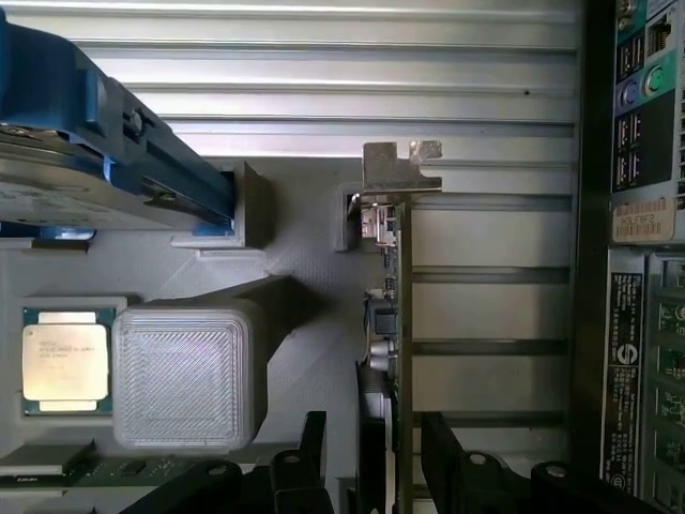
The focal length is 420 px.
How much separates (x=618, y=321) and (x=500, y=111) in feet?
0.406

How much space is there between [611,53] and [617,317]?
13.1 cm

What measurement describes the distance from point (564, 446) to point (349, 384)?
12.3 cm

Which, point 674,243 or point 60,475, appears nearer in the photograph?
point 674,243

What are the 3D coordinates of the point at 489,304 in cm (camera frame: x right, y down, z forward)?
(8.0, 2.3, 22.8)

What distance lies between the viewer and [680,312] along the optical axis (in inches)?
7.46

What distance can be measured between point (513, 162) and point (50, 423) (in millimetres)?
273

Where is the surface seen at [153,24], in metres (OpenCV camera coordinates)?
(-0.102, -0.129, 0.226)

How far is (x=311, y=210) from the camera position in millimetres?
221

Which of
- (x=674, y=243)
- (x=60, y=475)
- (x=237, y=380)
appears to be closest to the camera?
(x=237, y=380)

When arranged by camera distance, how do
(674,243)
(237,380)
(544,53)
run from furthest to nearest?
(544,53), (674,243), (237,380)

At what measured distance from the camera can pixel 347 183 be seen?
0.729ft

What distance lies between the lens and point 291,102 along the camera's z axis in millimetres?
226

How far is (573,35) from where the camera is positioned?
0.226 meters

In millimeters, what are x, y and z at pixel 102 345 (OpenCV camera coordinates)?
(-117, 41, 204)

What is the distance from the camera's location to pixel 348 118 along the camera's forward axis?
0.226m

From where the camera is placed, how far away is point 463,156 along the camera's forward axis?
0.227 metres

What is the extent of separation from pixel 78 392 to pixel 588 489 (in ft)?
0.706

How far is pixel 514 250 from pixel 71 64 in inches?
8.33

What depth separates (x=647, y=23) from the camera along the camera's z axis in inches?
7.29

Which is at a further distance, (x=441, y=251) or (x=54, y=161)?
(x=441, y=251)

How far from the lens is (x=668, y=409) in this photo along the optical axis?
0.195 metres

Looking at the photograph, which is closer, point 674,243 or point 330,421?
point 674,243
